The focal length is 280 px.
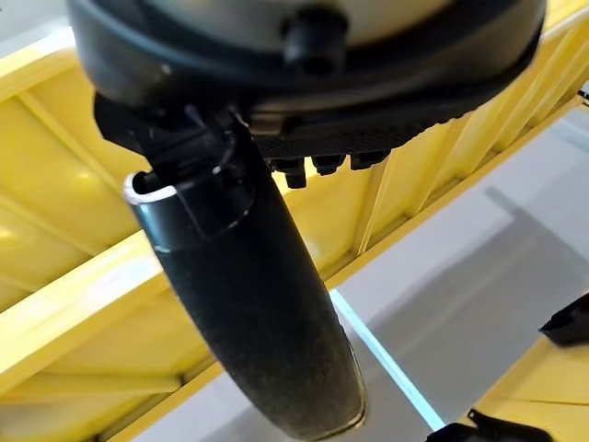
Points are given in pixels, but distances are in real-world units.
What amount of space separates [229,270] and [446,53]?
0.192 feet

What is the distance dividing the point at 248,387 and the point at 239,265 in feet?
0.120

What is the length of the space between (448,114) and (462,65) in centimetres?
1.1

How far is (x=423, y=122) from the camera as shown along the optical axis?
6.4 cm

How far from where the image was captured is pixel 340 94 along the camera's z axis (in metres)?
0.054

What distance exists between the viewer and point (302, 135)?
0.215 feet

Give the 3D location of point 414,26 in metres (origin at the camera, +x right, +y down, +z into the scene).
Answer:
(0.020, -0.033, 0.046)

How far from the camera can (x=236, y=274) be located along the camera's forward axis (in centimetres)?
6.2

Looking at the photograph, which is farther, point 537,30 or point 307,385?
point 307,385

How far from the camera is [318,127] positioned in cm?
6.2

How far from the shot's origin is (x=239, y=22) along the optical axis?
0.148 ft

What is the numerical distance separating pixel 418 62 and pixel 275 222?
42mm

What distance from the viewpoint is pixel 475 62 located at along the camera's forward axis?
53 mm

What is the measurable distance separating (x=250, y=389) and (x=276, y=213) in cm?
4.9

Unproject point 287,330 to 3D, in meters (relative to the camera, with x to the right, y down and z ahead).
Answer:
(-0.001, 0.026, 0.069)

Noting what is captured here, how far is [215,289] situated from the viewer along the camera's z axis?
62 millimetres

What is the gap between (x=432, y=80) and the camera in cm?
5.4

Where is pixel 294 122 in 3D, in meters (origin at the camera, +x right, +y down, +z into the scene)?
(0.001, -0.022, 0.061)

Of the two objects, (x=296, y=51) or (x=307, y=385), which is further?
(x=307, y=385)
